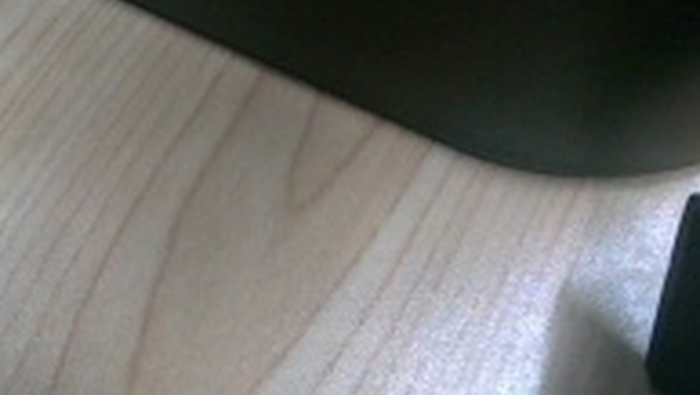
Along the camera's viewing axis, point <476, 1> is 85 mm out.
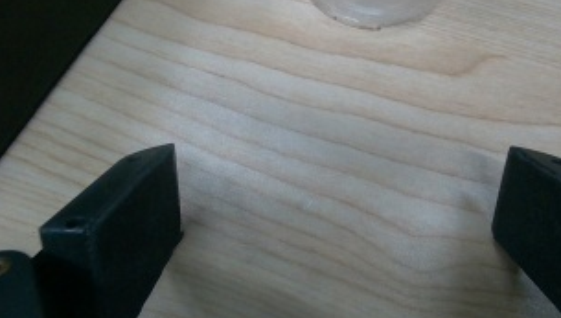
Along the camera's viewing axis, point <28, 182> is 110 mm out.
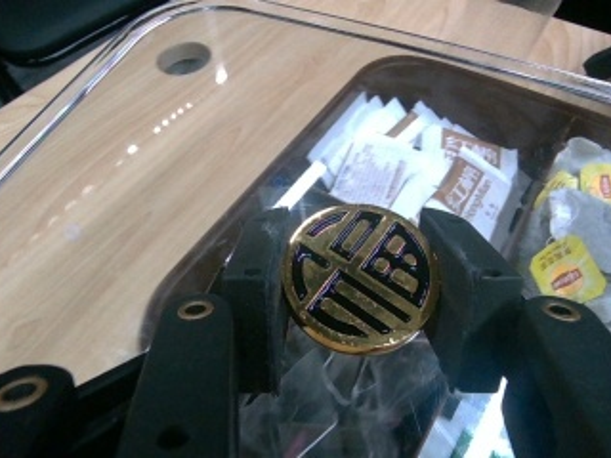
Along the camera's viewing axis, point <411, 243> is 93 mm out.
